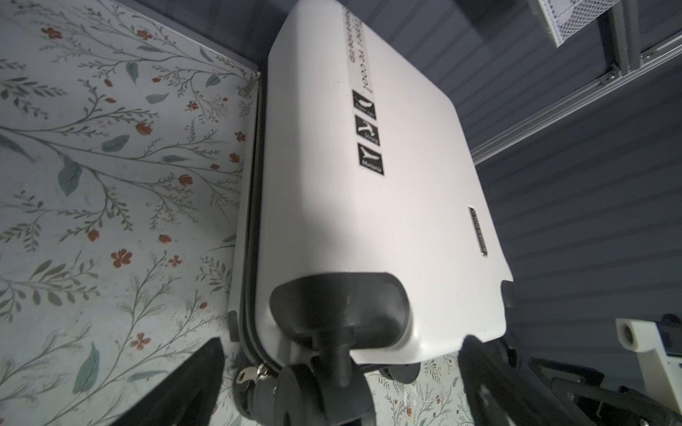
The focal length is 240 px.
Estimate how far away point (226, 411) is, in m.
0.249
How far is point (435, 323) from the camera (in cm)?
17.1
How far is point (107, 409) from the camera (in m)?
0.203
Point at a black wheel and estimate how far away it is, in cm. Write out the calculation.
Pixel: (403, 373)
Edges: (382, 376), (418, 373)
Span in pixels = √((418 − 382)² + (376 − 373)²) = 36 px
True span ≈ 5.7 cm
Depth = focal length × true span / span in pixels = 240 × 5.7 / 36 = 38.0 cm
